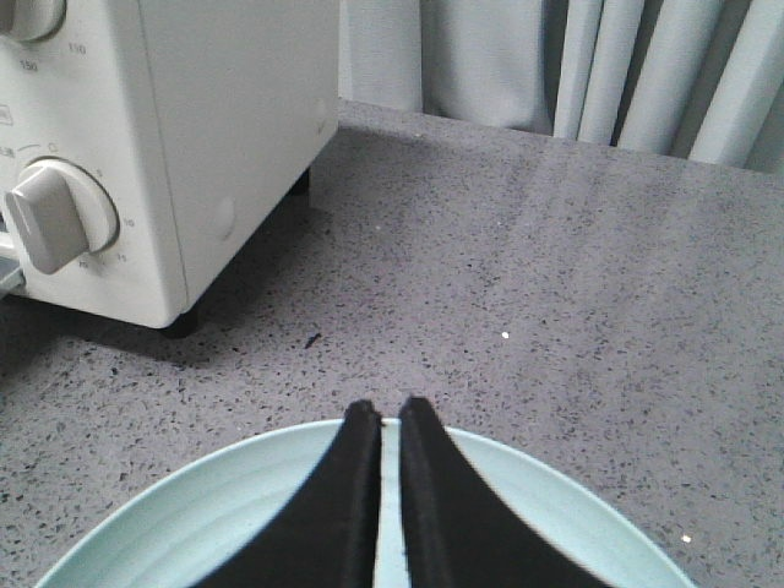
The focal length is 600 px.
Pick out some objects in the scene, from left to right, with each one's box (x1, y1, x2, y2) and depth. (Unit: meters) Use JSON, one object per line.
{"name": "white toaster oven", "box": [0, 0, 338, 327], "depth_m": 0.192}
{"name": "light green plate", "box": [38, 419, 695, 588], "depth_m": 0.189}

